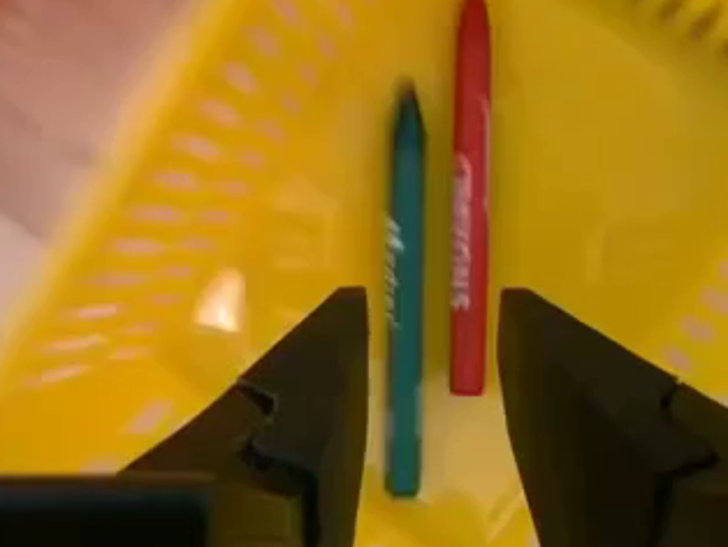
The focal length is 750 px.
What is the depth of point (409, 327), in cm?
16.4
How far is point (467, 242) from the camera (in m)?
0.162
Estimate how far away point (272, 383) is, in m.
0.074
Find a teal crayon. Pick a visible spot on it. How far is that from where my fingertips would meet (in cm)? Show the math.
Where the fingertips would meet: at (443, 316), depth ≈ 10.9 cm
Teal crayon: at (409, 135), depth ≈ 16.3 cm
Ahead = object depth − fingertip depth = 16.3 − 10.9 = 5.4 cm
Right of the fingertips ≈ -0.2 cm
Down from the fingertips ≈ -3.0 cm
Distance = √(ahead² + right² + down²) = √(5.4² + (-0.2)² + (-3.0)²) = 6.2 cm
